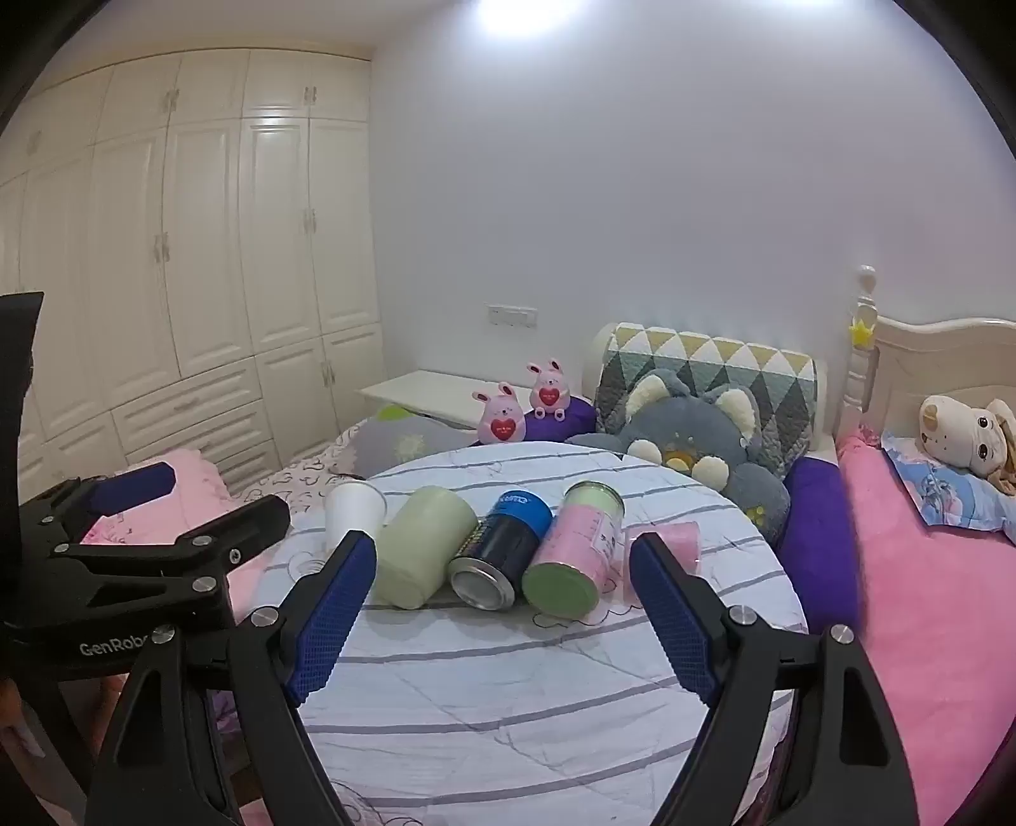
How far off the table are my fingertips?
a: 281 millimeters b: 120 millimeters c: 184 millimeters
c
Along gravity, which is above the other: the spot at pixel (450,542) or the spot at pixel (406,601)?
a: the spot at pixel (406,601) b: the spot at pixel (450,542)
b
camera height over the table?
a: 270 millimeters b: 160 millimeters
a
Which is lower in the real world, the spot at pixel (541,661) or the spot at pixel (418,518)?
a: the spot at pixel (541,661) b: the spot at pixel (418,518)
a
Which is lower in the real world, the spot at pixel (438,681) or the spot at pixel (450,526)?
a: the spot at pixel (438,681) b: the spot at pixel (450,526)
a
